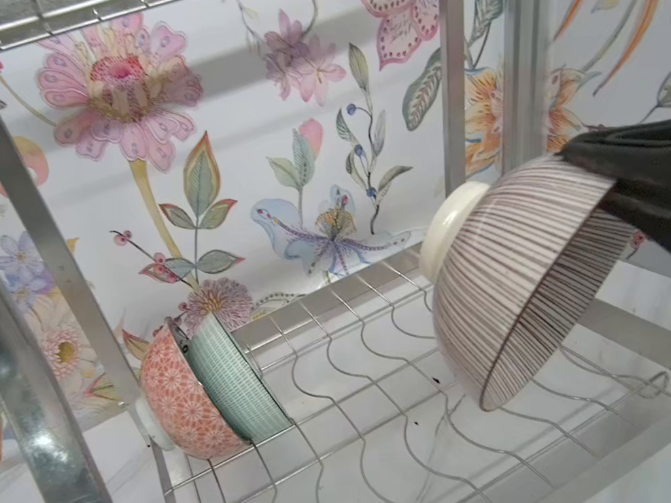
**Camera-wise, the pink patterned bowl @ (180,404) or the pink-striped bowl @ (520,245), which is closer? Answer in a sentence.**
Out of the pink patterned bowl @ (180,404) and the pink-striped bowl @ (520,245), closest to the camera is the pink-striped bowl.

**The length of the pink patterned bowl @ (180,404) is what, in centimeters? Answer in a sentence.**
From one end to the other, the pink patterned bowl @ (180,404) is roughly 9.2 centimeters.

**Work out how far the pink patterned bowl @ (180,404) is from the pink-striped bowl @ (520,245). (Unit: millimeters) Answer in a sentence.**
The vector from the pink patterned bowl @ (180,404) to the pink-striped bowl @ (520,245) has a length of 243 millimeters.

